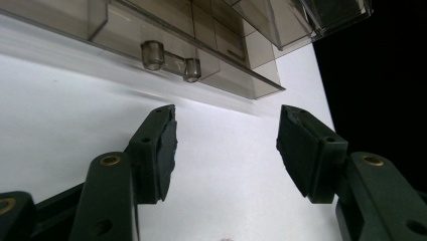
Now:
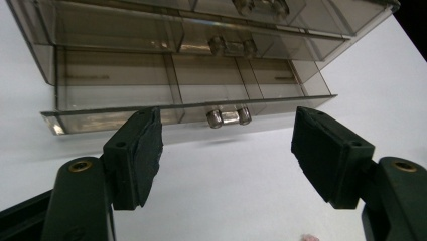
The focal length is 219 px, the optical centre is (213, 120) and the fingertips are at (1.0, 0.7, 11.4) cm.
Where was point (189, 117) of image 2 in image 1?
[109, 42]
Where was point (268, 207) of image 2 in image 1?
[191, 200]
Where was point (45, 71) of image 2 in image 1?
out of view
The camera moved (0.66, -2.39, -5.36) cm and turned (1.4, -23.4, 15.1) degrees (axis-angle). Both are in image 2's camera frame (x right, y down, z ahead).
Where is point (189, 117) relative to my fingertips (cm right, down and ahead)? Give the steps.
In image 1: (109, 42)
Lens distortion: small
Corrected for the turn = (109, 42) rotated by (-1.4, 23.4, -15.1) degrees = (191, 71)
Parallax in y = 71 - 117 = -46 px
Pixels from centre = 71 - 120 = -49 px
Depth = (focal length * move down - pixels from centre * move ahead) / parallax = (219 * (-2.39) - (-49) * (-5.36)) / (-46) = (-523.41 - 262.64) / (-46) = -786.05 / (-46) = 17.1 cm
Right of the camera = (x - centre x) * depth / focal length = (189 - 213) * 17.1 / 219 = -1.9 cm
Down from the camera = (y - centre y) * depth / focal length = (117 - 120) * 17.1 / 219 = -0.2 cm
Offset = (right, down, depth) - fingertips = (-1.9, -0.2, 17.1) - (1.0, 0.7, 11.4) = (-2.9, -0.9, 5.7) cm
Is that point where the fingertips would close? no
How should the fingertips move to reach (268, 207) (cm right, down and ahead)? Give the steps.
In image 1: (191, 200)
Lens distortion: small
Corrected for the turn = (191, 200) rotated by (-1.4, 23.4, -15.1) degrees = (307, 202)
Parallax in x = 307 - 268 = 39 px
Pixels from centre = 307 - 213 = 94 px
Depth = (focal length * move right - pixels from centre * move ahead) / parallax = (219 * 0.66 - 94 * (-5.36)) / 39 = (144.54 - (-503.84)) / 39 = 648.38 / 39 = 16.6 cm
Right of the camera = (x - centre x) * depth / focal length = (268 - 213) * 16.6 / 219 = 4.2 cm
Down from the camera = (y - centre y) * depth / focal length = (207 - 120) * 16.6 / 219 = 6.6 cm
Offset = (right, down, depth) - fingertips = (4.2, 6.6, 16.6) - (1.0, 0.7, 11.4) = (3.2, 5.9, 5.2) cm
Is that point where the fingertips would close? no
